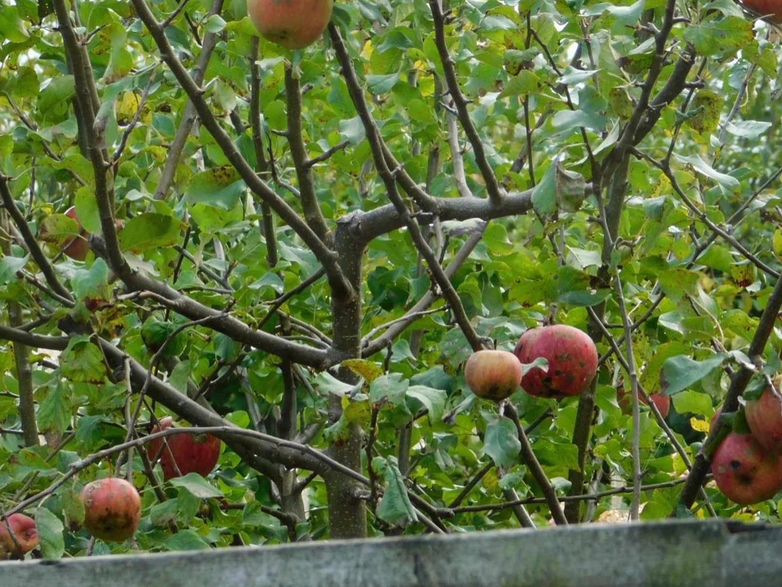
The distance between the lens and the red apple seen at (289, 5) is 1.5 metres.
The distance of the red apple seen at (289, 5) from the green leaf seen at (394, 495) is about 0.4 metres.
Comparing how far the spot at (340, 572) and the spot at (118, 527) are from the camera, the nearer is the spot at (340, 572).
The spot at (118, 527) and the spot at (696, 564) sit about 0.6 metres from each other.
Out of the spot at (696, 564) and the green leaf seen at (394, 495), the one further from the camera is the green leaf seen at (394, 495).
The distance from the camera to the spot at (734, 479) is 1.6 metres.
